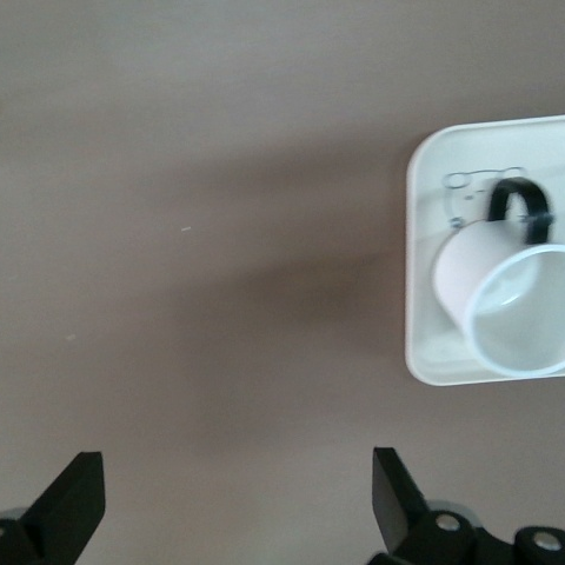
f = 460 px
<question>From the camera's view, which side of the gripper is the cup not on, right or left?
1. left
2. right</question>
<answer>1.</answer>
<question>For someone facing the lens head-on, which arm, right or left, could reach the cup without crossing their body?
1. left
2. right</question>
<answer>1.</answer>
